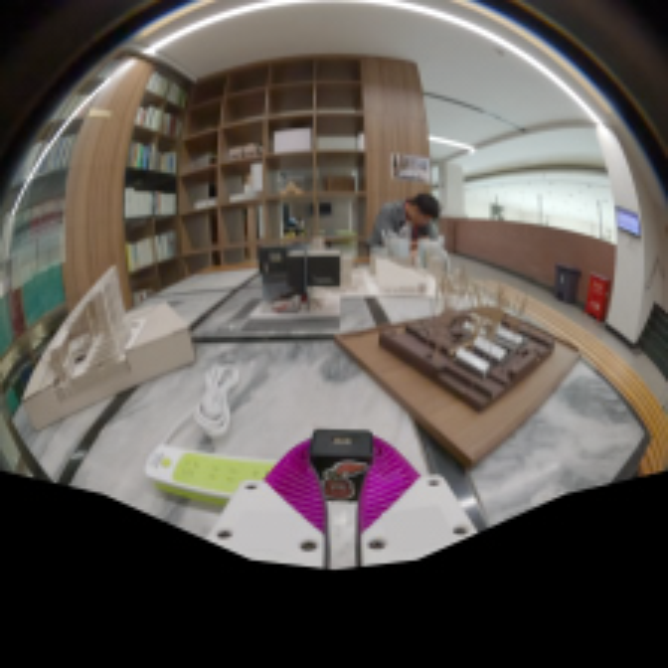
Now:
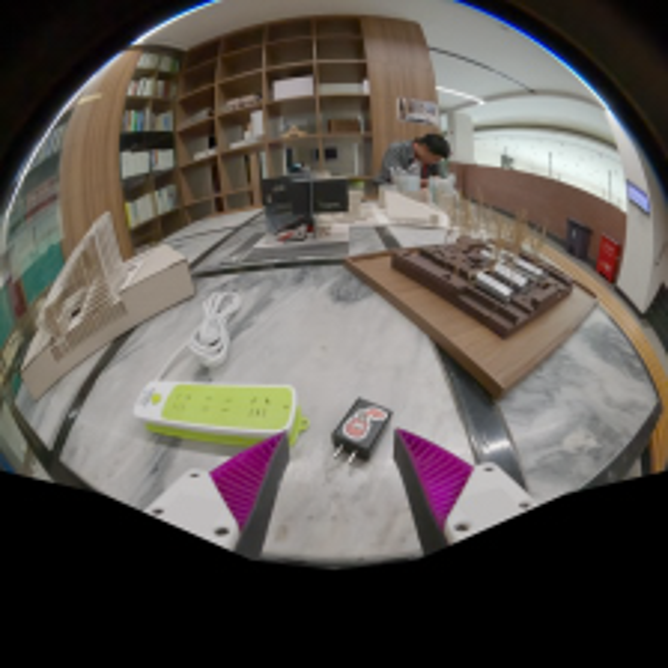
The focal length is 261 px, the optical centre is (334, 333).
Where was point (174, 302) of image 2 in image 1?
[175, 367]
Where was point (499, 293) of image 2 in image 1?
[477, 369]
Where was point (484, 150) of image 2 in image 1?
[474, 201]
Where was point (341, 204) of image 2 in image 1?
[333, 279]
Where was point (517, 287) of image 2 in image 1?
[495, 360]
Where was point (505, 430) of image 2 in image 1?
[474, 493]
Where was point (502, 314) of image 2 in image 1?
[478, 390]
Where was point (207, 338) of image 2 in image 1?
[210, 412]
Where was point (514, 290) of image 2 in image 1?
[492, 364]
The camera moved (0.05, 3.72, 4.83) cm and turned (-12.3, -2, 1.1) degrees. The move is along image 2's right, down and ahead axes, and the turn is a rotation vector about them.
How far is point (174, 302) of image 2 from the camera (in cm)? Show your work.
In image 1: (175, 367)
Lens distortion: too large to triangulate
Estimated depth ~ 48.1 cm
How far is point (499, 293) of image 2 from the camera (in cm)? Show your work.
In image 1: (477, 369)
Lens distortion: too large to triangulate
Estimated depth ~ 37.2 cm
